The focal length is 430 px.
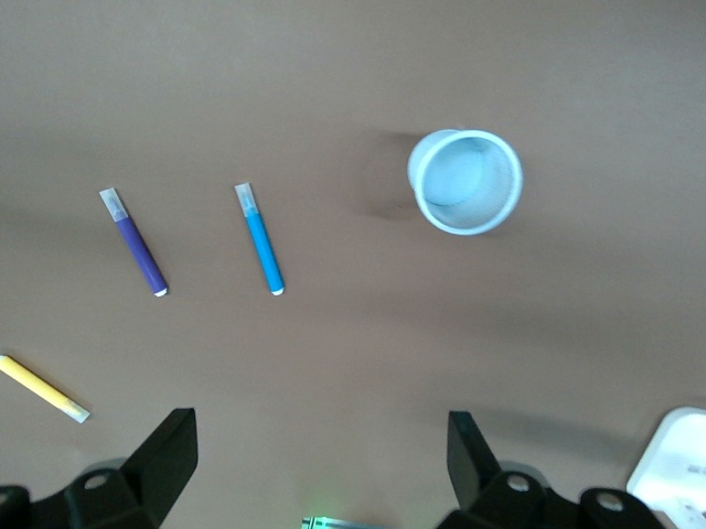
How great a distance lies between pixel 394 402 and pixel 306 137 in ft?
1.15

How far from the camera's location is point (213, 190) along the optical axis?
0.47 meters

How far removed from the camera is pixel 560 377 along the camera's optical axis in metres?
0.55

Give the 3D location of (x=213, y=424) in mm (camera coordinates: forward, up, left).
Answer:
(578, -216, 194)

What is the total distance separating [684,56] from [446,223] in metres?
0.29

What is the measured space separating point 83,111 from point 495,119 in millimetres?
428

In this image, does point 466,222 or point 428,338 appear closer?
point 466,222

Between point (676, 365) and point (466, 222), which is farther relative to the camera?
point (676, 365)

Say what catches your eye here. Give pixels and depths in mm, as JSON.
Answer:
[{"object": "blue marker", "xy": [260, 239], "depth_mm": 478}, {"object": "white block", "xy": [673, 468], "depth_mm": 576}]

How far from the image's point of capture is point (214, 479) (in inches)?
24.15

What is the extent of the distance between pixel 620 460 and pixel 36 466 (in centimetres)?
83.0

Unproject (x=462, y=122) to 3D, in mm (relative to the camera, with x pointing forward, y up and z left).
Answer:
(440, 149, -111)

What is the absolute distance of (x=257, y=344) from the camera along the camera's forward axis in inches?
21.03

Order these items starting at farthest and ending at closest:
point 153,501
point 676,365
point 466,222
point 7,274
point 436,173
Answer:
point 676,365, point 7,274, point 436,173, point 466,222, point 153,501

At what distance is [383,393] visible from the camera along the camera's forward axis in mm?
558

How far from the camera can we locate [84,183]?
46.5cm

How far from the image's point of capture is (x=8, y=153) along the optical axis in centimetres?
45.5

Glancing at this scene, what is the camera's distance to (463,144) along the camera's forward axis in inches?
17.41
